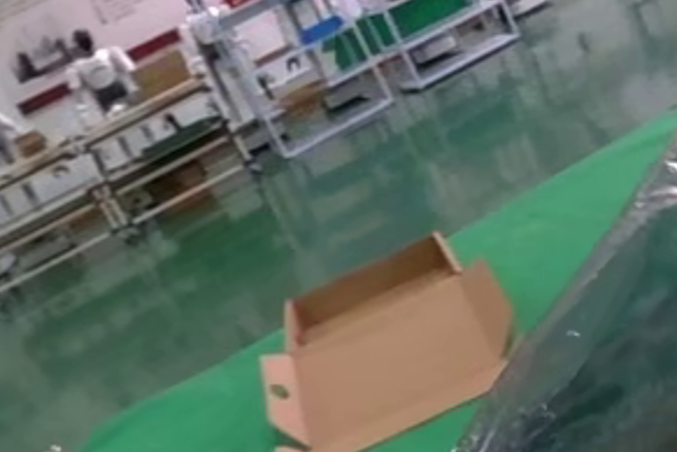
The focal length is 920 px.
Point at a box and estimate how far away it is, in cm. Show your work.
Location: (398, 341)
Endpoints: (265, 404), (501, 294)
Size in the image = √((501 − 265)² + (404 − 294)²) = 260 px
Real size ≈ 29.5 cm
Distance from the camera = focal length × real size ÷ size in the image = 920 × 29.5 ÷ 260 = 104.4 cm
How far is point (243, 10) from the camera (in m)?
6.975
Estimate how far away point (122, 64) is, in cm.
713.6
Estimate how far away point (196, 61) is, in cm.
697.9
